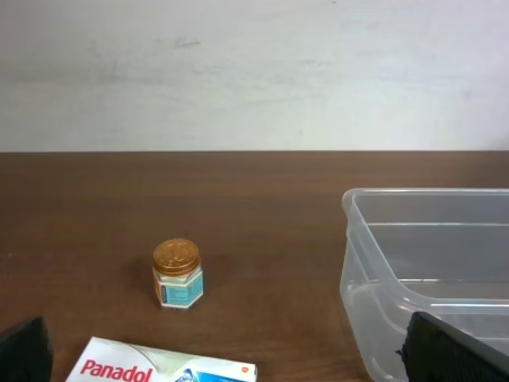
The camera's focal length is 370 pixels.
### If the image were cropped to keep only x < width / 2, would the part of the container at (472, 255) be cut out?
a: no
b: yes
b

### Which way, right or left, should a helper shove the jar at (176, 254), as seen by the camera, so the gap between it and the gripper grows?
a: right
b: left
b

